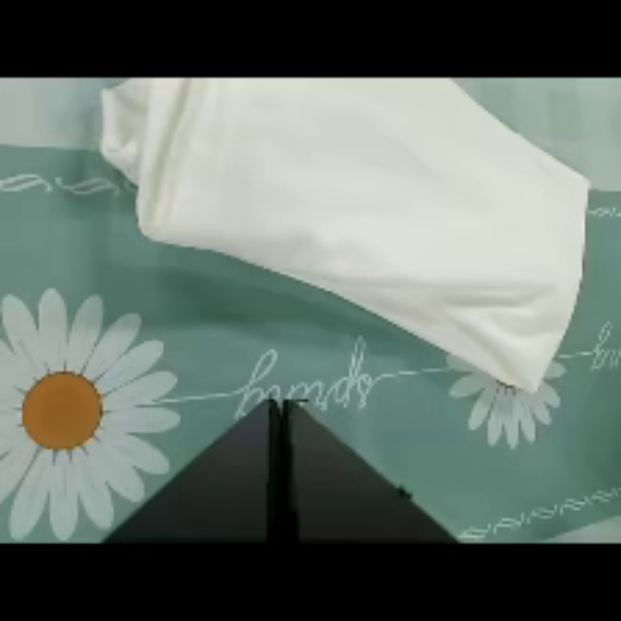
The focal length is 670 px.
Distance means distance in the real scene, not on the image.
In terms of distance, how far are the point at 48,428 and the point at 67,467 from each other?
2.1 cm

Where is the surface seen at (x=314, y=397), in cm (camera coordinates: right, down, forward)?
(1.5, 4.5, 39.5)

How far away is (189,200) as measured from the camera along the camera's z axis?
0.338 metres

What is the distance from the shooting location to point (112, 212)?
1.134 ft

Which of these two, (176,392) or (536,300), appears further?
(536,300)

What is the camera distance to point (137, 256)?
0.350m

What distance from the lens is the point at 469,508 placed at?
44.8cm

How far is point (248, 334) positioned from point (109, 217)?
98 mm

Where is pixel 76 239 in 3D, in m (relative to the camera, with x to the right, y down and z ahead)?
(-0.107, -0.041, 0.335)

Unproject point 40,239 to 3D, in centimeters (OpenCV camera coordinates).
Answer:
(-12.2, -4.0, 32.6)

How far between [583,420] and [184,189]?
1.188 feet

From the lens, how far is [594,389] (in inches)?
20.70

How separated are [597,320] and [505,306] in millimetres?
132

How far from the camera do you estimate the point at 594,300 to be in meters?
0.536

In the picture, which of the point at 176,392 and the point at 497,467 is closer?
the point at 176,392

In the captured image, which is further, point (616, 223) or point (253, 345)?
point (616, 223)

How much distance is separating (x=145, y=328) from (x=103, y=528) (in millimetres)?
102

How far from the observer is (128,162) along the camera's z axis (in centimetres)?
34.7

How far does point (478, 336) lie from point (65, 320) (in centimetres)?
26.8

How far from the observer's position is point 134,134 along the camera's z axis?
0.357 m

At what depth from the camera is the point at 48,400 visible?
320mm
